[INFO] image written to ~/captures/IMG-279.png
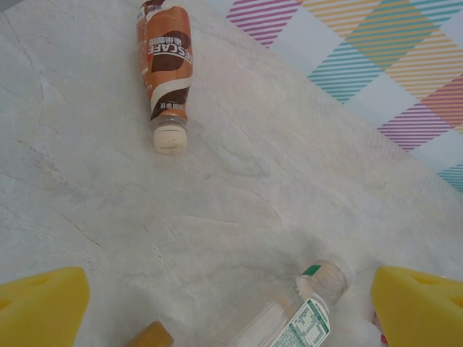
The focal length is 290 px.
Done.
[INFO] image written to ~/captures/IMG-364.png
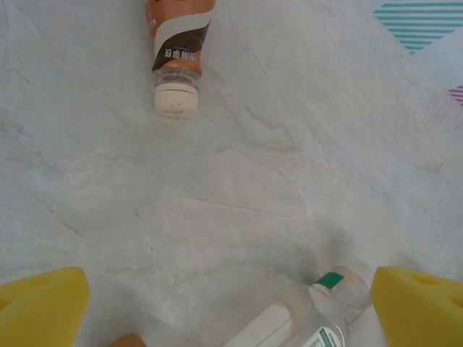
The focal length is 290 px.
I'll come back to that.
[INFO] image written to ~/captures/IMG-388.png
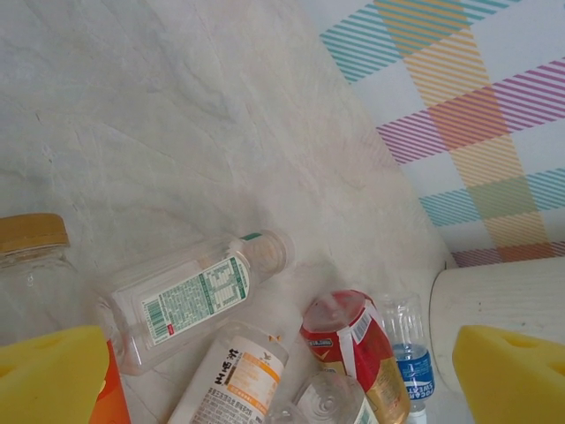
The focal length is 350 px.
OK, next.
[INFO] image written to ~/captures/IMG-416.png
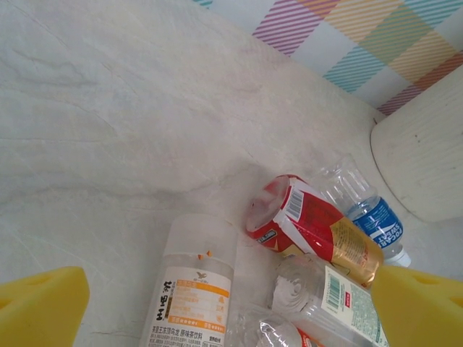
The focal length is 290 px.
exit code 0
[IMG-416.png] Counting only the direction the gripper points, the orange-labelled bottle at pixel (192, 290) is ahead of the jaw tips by 66 mm.
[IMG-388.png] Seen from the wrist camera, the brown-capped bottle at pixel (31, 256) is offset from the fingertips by 122 mm left.
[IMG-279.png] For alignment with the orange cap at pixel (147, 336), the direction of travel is left.
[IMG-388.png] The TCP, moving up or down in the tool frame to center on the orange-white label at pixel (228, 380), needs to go 128 mm down.
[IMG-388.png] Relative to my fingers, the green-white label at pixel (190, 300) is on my left.
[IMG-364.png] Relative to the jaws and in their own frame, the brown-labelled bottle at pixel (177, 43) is 36 mm left, 68 mm up and 153 mm forward.
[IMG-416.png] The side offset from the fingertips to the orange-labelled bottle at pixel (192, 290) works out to 24 mm left.
